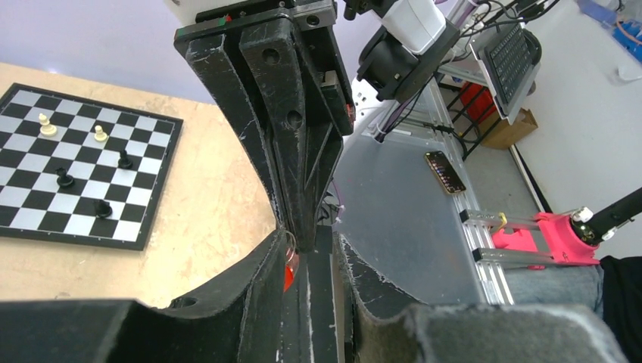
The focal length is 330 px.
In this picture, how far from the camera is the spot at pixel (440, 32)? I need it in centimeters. Close to 42.8 cm.
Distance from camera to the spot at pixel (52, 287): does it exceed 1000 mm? Nope
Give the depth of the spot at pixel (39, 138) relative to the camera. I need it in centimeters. Looks like 59.7 cm.
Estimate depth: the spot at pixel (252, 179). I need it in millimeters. About 738 mm from the camera.
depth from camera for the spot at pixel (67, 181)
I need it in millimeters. It's 564 mm away.
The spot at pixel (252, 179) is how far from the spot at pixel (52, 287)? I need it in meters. I'd say 0.391 m.
